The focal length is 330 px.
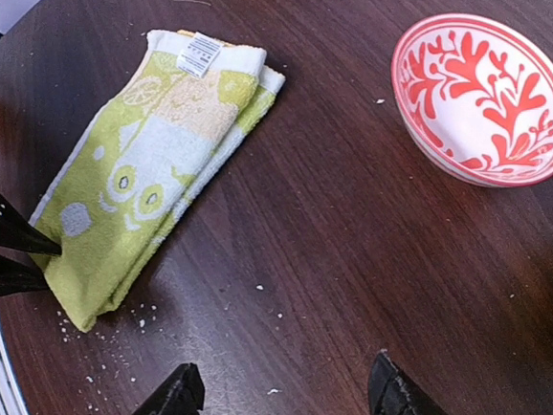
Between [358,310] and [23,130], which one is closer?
[358,310]

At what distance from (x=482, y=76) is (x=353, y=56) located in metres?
0.099

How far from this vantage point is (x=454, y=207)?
0.185 meters

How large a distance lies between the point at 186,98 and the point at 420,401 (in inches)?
9.25

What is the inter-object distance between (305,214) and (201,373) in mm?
125

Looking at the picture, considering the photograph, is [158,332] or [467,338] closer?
[467,338]

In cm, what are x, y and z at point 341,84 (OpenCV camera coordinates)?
(4.7, -9.0, 22.4)

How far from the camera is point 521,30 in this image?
0.206 metres

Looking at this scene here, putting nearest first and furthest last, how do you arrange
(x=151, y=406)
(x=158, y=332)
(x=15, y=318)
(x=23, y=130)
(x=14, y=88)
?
(x=151, y=406), (x=158, y=332), (x=15, y=318), (x=23, y=130), (x=14, y=88)

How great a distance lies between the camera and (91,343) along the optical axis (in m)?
0.210

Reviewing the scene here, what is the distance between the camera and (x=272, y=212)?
0.209m

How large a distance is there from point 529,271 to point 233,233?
19.8 cm

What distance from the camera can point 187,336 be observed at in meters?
0.198

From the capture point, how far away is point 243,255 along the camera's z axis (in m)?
0.205

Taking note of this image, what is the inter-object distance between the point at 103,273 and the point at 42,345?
0.376 ft

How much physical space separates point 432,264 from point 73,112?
0.349m

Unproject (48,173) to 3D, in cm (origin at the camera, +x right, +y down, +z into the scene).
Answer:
(-22.7, -3.4, 26.7)

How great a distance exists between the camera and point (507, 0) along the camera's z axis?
0.217 meters

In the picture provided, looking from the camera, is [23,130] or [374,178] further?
[23,130]

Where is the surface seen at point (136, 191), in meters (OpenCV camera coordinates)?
(-0.102, -0.011, 0.222)

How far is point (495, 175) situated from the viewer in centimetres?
15.6

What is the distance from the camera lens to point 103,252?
21.4 centimetres

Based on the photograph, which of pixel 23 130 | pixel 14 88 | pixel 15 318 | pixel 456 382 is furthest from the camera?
pixel 14 88
